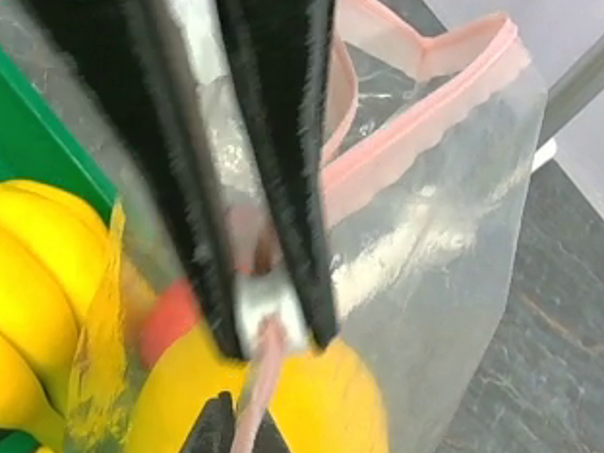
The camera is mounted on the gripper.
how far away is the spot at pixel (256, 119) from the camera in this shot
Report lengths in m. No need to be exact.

0.10 m

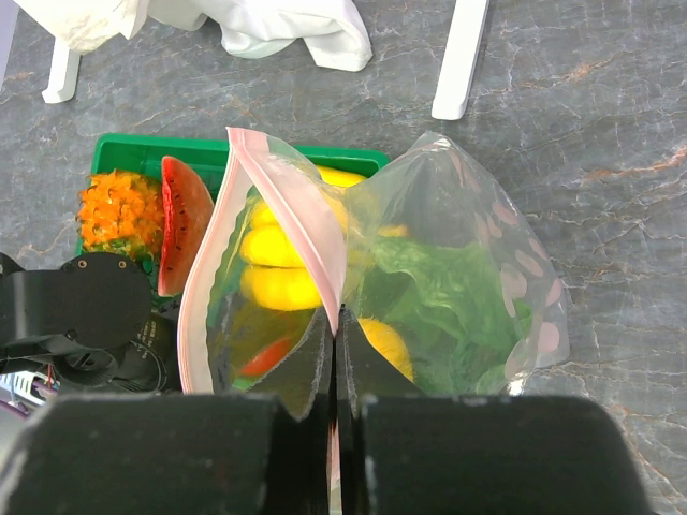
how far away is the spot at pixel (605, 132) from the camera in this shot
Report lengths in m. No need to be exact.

0.38 m

